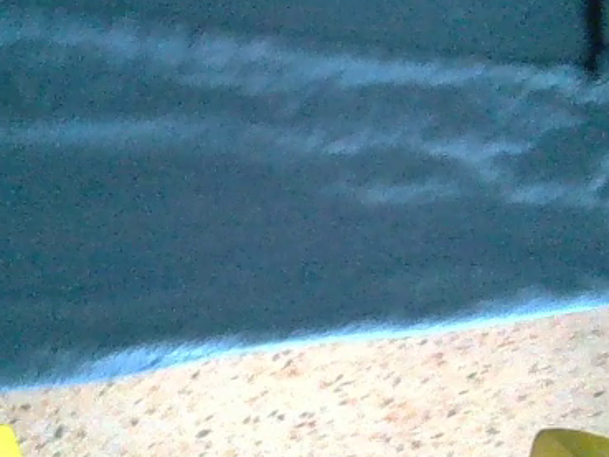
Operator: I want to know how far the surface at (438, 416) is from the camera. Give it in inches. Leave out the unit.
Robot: 10.3
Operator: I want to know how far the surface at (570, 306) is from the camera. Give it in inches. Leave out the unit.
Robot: 11.6
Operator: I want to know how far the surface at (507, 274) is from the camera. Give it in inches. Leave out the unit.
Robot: 11.0
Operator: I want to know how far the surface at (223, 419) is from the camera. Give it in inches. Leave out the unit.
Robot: 8.6
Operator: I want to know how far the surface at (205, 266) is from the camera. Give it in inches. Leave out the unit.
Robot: 8.6
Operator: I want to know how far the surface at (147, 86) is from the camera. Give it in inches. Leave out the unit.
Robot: 8.3
